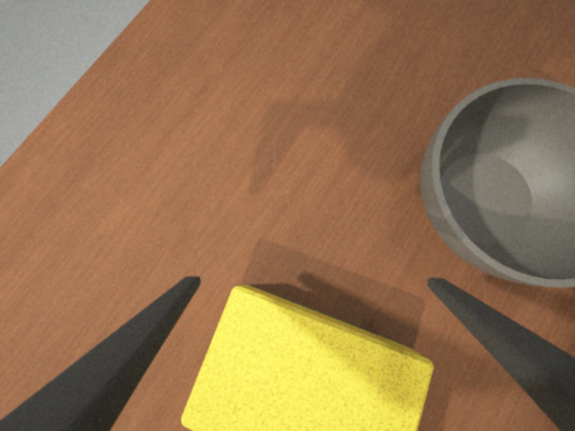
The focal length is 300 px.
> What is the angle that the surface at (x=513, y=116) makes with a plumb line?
Roughly 24°
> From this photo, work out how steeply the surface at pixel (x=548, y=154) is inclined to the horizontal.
Roughly 52°
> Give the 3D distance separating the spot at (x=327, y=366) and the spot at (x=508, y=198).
Roughly 15.8 centimetres
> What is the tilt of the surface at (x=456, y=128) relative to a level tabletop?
Roughly 63°
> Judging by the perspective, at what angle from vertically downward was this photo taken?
Roughly 11°
